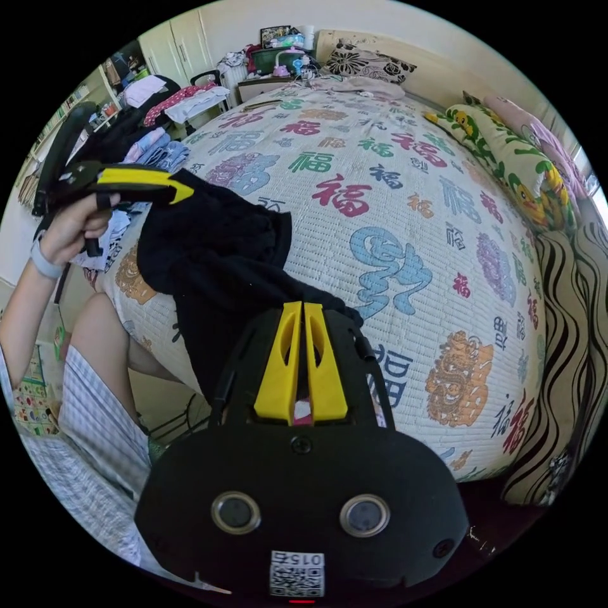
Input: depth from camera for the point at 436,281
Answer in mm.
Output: 269mm
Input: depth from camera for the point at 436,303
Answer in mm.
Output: 261mm
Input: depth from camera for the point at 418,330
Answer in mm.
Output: 253mm
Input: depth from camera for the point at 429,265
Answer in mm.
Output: 276mm
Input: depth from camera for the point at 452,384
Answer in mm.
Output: 227mm
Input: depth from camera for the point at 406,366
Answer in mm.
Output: 240mm
